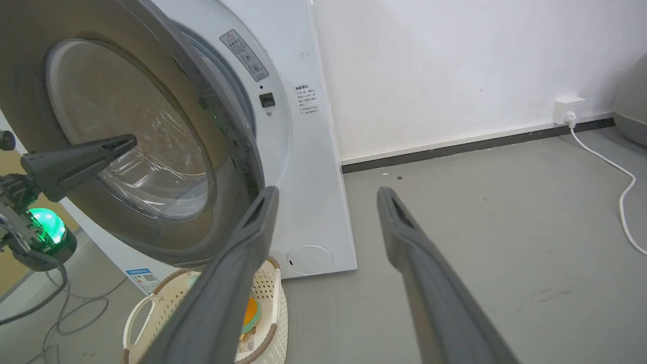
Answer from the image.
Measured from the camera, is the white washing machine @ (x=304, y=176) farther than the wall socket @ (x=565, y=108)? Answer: no
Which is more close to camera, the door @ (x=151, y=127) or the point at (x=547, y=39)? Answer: the door @ (x=151, y=127)
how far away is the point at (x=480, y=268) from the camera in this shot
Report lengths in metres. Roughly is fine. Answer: 0.60 metres
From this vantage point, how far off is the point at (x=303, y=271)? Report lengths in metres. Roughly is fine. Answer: 0.63 metres
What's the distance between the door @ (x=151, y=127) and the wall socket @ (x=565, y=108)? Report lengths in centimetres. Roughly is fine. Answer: 132 centimetres
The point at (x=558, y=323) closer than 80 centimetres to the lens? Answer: yes
